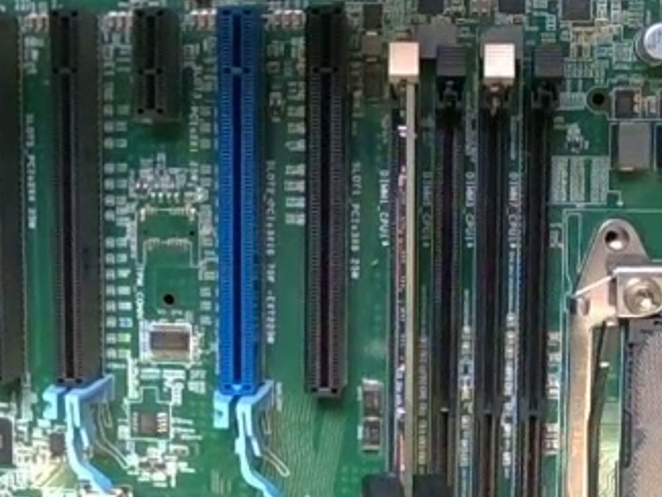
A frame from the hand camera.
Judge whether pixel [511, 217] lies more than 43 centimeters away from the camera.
No
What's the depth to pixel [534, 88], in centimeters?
Close to 17.1 centimeters.
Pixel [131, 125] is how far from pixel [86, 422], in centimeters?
I'd say 7.2 centimeters.
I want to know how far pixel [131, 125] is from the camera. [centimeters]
Roughly 19.7 centimeters from the viewpoint.
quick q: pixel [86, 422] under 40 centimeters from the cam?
Yes
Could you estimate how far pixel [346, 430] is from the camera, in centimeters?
Roughly 19.9 centimeters from the viewpoint.
